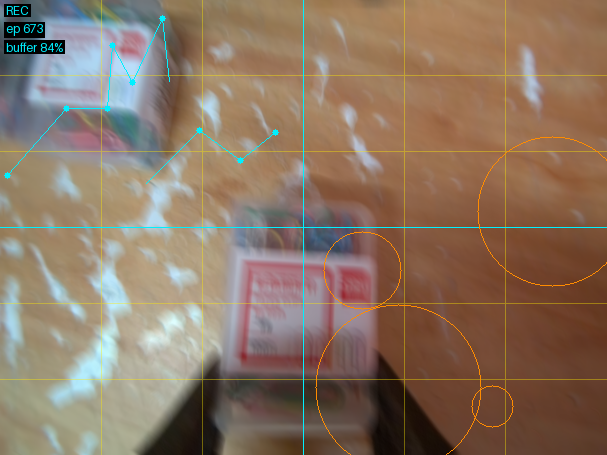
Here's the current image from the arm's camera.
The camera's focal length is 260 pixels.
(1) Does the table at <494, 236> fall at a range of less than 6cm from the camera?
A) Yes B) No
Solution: B
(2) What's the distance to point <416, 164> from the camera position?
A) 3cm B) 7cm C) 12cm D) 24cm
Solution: C
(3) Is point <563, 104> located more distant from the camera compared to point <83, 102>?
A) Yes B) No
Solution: A
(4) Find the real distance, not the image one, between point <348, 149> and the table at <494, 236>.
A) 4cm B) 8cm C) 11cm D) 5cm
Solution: B
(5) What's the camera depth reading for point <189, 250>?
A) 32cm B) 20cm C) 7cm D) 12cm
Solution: D
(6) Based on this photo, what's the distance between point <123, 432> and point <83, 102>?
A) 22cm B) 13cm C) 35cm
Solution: B
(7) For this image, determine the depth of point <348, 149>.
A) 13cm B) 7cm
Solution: A
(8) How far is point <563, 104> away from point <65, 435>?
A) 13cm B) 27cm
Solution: B
